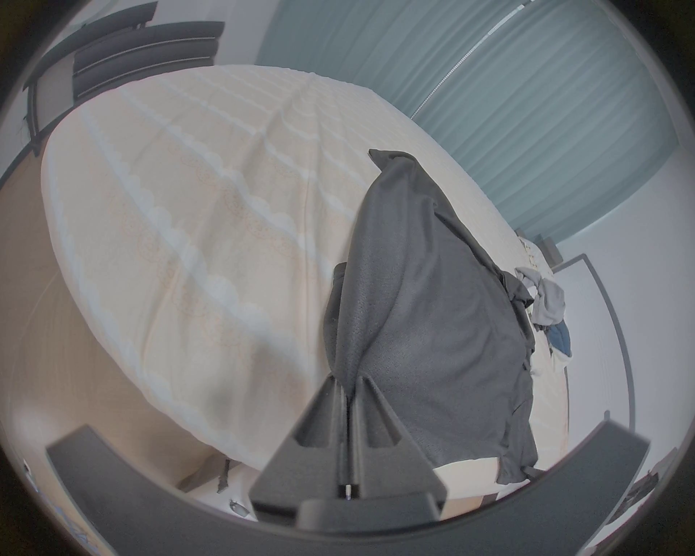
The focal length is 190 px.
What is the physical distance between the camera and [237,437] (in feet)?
0.257

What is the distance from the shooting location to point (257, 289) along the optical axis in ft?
0.394

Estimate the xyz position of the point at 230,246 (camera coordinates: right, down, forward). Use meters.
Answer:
(-0.084, -0.022, 0.121)

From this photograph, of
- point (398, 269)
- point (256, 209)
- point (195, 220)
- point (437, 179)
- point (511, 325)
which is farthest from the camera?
point (437, 179)

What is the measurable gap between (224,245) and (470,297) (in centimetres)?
29.5

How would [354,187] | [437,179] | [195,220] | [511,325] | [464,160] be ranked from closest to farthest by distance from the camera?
[195,220] < [354,187] < [511,325] < [437,179] < [464,160]

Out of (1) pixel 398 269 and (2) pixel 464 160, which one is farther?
(2) pixel 464 160

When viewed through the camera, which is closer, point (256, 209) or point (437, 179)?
point (256, 209)

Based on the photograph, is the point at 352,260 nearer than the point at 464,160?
Yes

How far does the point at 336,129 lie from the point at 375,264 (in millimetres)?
289

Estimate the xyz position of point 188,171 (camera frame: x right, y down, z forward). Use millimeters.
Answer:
(-141, -94, 122)

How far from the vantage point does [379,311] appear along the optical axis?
0.458ft

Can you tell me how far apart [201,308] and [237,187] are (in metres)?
0.107

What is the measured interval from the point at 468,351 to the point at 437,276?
0.096m

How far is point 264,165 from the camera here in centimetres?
16.6

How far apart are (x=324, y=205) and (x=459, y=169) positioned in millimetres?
1045

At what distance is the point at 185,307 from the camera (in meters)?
0.092

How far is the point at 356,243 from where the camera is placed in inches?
5.92

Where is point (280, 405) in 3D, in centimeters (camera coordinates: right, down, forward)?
(-4.0, 7.7, 9.6)

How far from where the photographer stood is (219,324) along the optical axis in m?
0.099

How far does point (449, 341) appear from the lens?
6.92 inches

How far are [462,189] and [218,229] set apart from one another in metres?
0.768

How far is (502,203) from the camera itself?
120.4 cm
